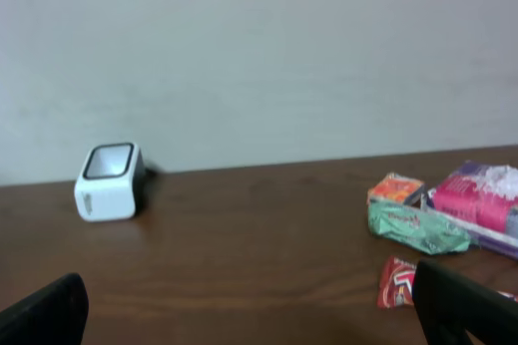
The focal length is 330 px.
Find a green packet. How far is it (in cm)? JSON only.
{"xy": [418, 228], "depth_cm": 37.6}
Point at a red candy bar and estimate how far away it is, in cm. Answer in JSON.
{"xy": [398, 272], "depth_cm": 31.1}
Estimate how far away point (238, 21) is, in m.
0.521
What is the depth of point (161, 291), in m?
0.356
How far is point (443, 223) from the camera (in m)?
0.358
